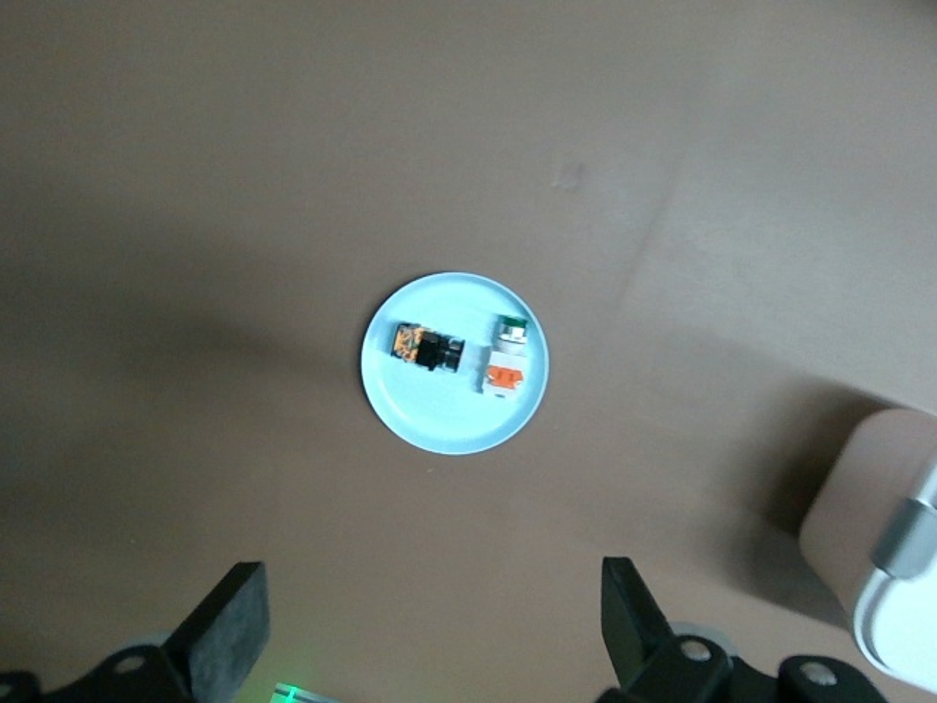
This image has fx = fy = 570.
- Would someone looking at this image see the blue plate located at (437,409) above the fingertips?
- Yes.
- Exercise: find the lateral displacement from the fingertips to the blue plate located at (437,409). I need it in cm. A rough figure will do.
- I'd say 3 centimetres to the left.
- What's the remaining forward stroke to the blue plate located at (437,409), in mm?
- 424 millimetres or so.
